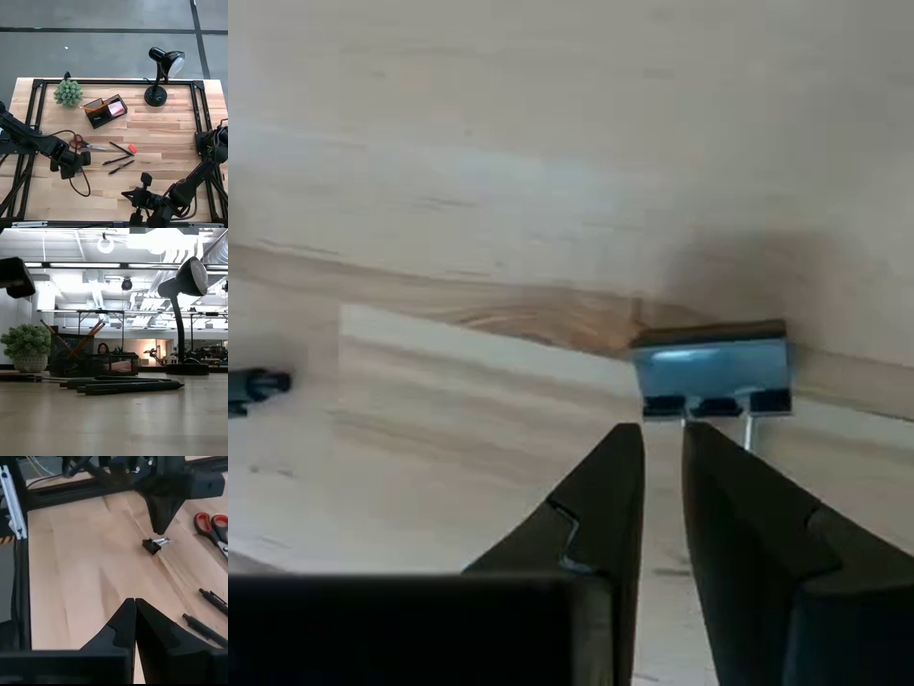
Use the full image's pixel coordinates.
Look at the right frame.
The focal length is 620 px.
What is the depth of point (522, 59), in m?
0.144
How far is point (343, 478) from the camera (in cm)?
18.0
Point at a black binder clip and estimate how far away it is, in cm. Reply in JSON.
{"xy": [712, 372], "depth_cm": 13.2}
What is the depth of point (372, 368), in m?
0.171
